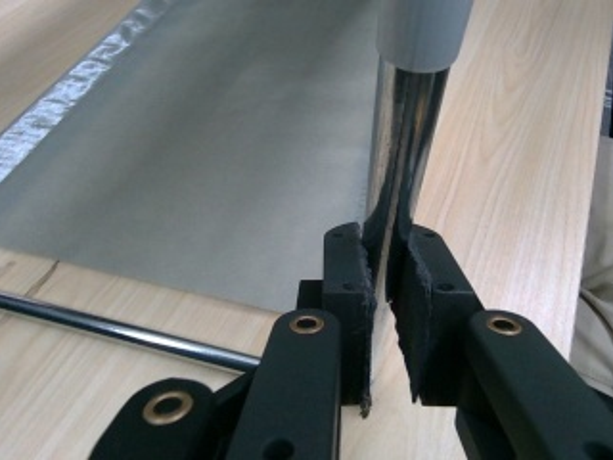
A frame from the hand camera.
Prompt: Camera distance of the spot at pixel [90, 91]? Report lengths in metres. Format: JSON
Response: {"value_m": 0.332}

Prompt: How far does the camera sit from the spot at pixel [483, 424]? Report lengths in metres. Format: JSON
Response: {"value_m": 0.068}

Prompt: Between the spot at pixel [483, 424] and the spot at pixel [90, 91], what's the distance? Report lengths in metres. Format: JSON
Response: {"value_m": 0.357}

Prompt: How far back from the lens is the spot at pixel [205, 246]? Report lengths in metres. Format: JSON
Response: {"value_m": 0.245}

Prompt: For this photo, is the spot at pixel [41, 41] or the spot at pixel [217, 401] closer to the camera? Format: JSON
Response: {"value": "spot at pixel [217, 401]"}

Prompt: Please verify whether the lens is less than 0.05 metres from the spot at pixel [332, 296]. Format: JSON
Response: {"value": false}

